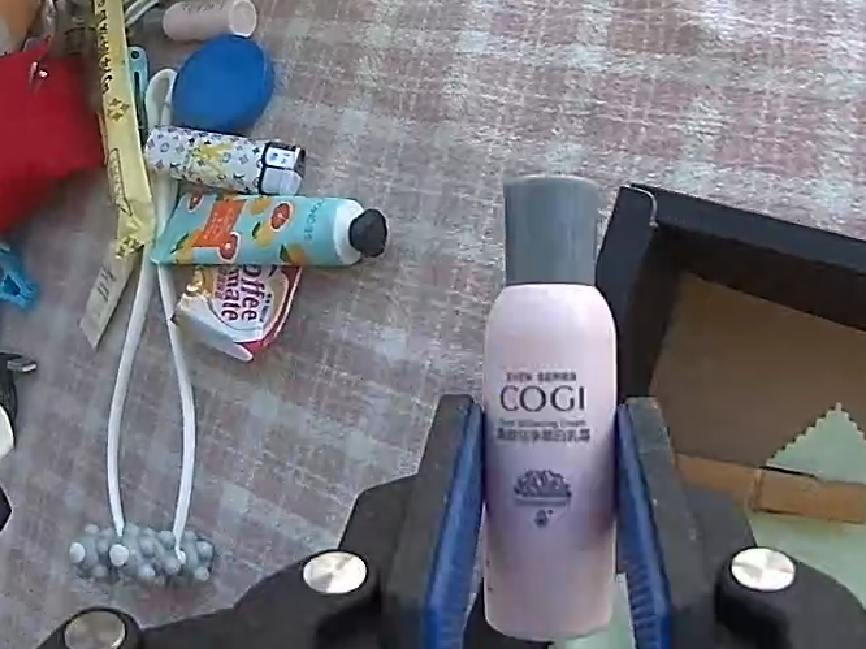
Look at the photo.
(1) Cutting a taut straight cable from the camera to each object, which object, the pink bottle seen at column 548, row 451 or the wooden clothespin, gets the shorter cable?
Solution: The pink bottle
(2) Pushing the wooden clothespin over toward the pink bottle seen at column 548, row 451: right or left, camera view?
Solution: Left
(3) Turn the picture a quarter turn clockwise: would the wooden clothespin be below or above the pink bottle seen at column 548, row 451?
Solution: Below
(4) Advising a photographer using on-camera flash on two matching objects: which risks being underexposed, the wooden clothespin or the pink bottle seen at column 548, row 451?
Solution: The wooden clothespin
